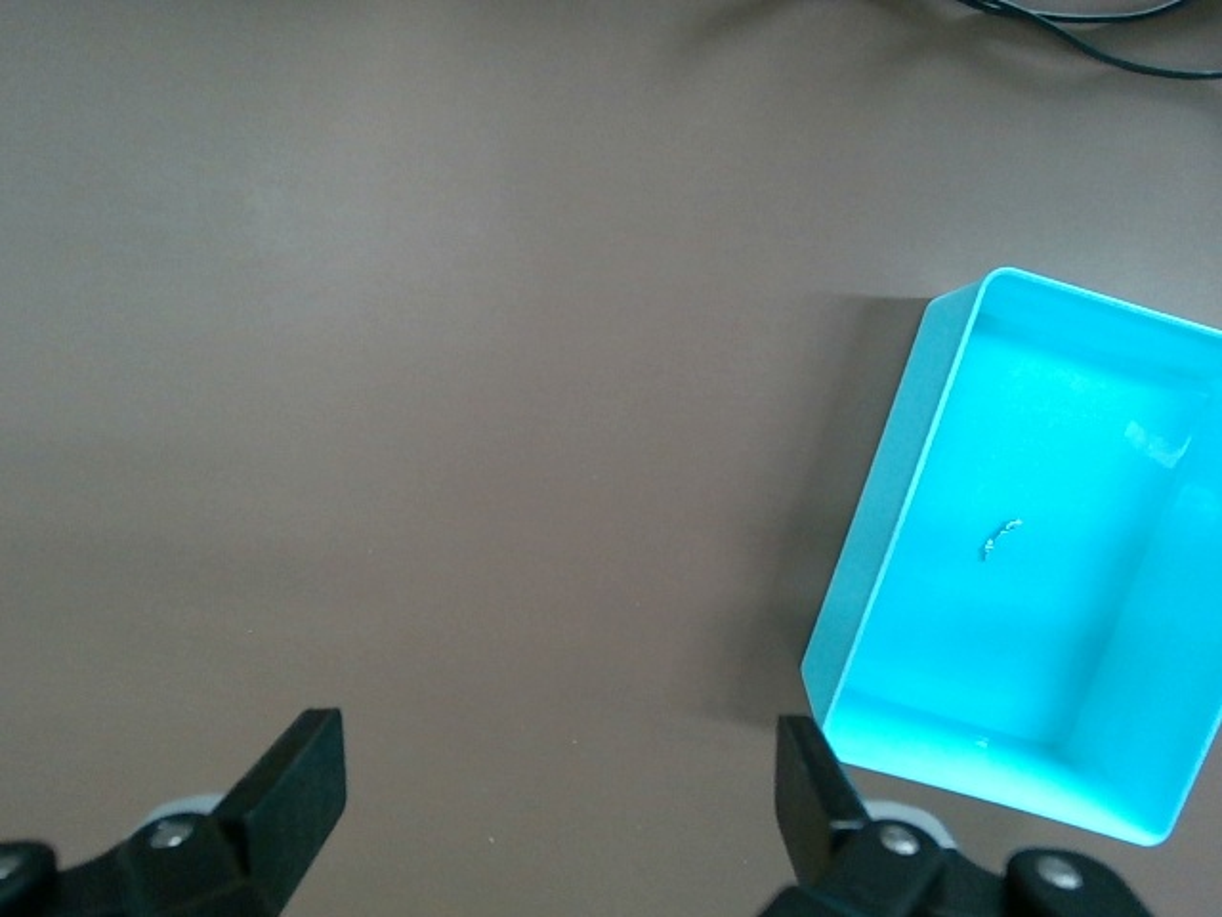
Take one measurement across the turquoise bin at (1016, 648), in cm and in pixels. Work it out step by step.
Physical size ≈ 32.1 cm
Edge pixels: (979, 797), (1130, 303)
Apparent size = √((1130 - 979)² + (797 - 303)²) = 517 px
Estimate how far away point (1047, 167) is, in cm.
51.6
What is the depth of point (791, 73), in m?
0.510
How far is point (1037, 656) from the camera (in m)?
0.566
